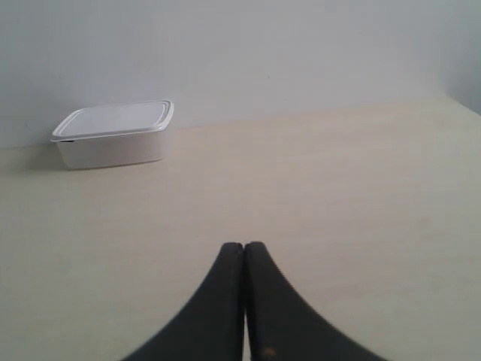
<question>What distance separates the container at (113, 136) from the camera?</question>
<answer>0.597 meters.</answer>
<question>Give me the width of the container at (113, 136), please.</question>
<answer>0.183 meters.</answer>
